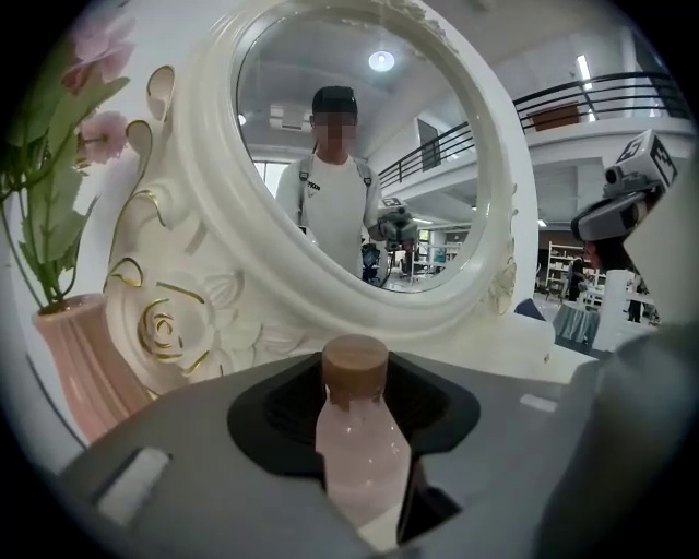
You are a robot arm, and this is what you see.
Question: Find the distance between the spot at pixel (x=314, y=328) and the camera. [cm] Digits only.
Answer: 13

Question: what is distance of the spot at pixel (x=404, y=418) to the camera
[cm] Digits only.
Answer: 6

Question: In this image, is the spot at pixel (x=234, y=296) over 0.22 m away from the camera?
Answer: No.

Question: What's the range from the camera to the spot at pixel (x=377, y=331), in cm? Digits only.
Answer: 14

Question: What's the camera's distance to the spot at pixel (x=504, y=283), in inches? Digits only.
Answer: 11

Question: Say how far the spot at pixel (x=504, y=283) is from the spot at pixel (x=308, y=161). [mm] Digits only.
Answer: 744

